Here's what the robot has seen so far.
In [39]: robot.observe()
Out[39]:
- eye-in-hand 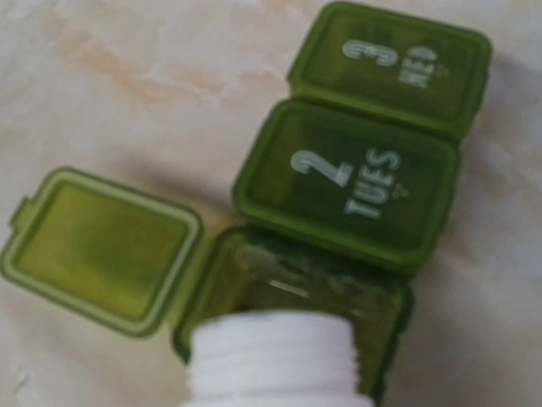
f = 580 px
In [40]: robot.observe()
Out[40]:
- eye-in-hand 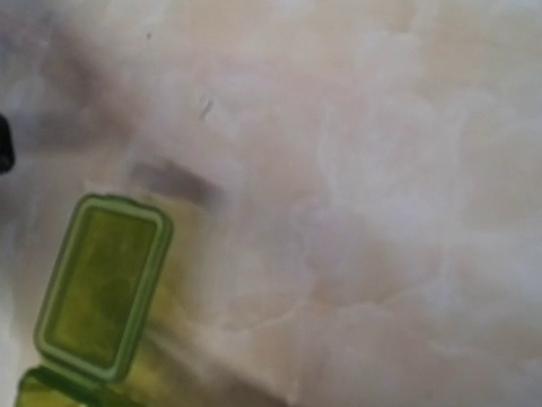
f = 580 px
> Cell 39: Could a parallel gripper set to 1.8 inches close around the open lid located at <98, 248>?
yes
